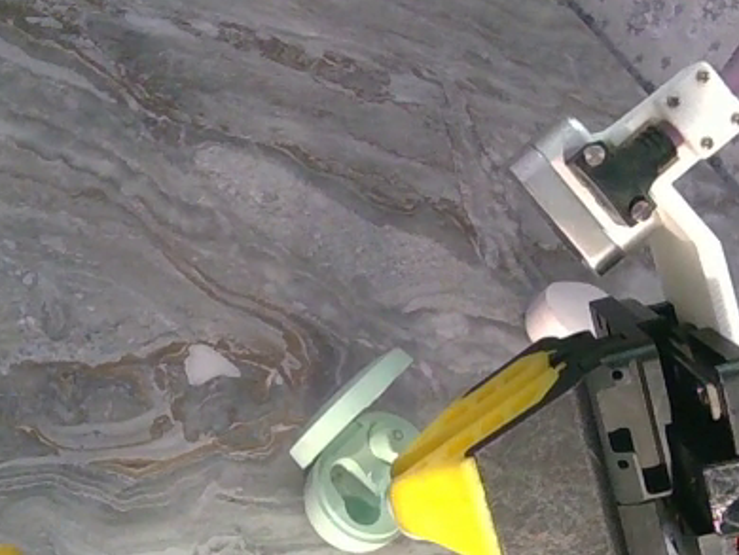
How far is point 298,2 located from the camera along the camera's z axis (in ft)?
1.681

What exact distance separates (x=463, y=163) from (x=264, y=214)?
0.170 metres

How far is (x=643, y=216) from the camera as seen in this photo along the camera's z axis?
19.2cm

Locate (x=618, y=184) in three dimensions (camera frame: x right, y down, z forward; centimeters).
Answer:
(6.4, -2.4, 19.1)

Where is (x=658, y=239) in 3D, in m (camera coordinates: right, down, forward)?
(0.081, -0.011, 0.206)

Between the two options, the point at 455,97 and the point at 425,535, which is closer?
the point at 425,535

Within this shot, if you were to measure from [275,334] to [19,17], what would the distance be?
0.204 m

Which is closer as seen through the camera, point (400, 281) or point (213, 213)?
point (213, 213)

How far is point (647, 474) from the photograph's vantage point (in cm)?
20.4

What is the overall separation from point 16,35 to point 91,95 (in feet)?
0.152

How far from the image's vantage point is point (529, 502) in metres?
0.199

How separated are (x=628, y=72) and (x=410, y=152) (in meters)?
0.410

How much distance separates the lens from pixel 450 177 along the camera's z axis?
18.20 inches

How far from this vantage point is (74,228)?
0.300 metres

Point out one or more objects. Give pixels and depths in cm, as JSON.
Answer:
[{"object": "case", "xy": [351, 491], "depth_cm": 26.0}]

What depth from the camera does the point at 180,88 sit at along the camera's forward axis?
39.0 centimetres

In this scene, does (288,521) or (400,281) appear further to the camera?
(400,281)

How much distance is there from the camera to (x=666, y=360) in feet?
0.670
